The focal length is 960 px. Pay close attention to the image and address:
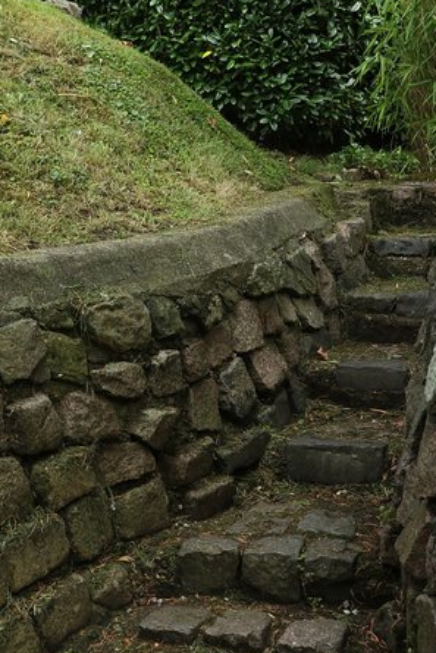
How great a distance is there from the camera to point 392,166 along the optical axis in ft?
18.1

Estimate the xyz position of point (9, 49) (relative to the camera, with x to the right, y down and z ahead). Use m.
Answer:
(-0.95, -1.26, 4.47)

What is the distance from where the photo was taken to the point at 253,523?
3168mm

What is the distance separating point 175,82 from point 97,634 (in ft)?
11.0

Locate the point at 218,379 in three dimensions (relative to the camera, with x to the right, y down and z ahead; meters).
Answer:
(0.00, 0.20, 3.52)

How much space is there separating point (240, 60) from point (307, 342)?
241 cm

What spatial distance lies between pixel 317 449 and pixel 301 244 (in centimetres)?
117

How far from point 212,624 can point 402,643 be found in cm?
58

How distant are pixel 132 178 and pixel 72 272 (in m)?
0.97

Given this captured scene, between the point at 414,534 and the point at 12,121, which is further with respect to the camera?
the point at 12,121

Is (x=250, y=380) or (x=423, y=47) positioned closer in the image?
(x=250, y=380)

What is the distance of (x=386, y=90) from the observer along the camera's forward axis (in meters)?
4.89

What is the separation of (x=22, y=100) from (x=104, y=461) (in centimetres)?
176

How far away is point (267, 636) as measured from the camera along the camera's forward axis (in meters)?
2.70

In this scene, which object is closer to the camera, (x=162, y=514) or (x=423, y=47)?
(x=162, y=514)

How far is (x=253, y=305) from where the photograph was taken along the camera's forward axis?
374cm

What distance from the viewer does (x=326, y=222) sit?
4629 mm

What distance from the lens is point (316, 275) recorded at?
4.28 metres

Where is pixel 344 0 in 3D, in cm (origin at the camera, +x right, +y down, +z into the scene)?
(77, -199, 591)

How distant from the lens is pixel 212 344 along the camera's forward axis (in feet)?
11.4

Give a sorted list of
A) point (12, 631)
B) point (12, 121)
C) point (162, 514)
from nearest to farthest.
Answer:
1. point (12, 631)
2. point (162, 514)
3. point (12, 121)

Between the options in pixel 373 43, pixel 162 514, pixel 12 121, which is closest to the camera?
pixel 162 514

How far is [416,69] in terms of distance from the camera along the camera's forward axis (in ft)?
14.6
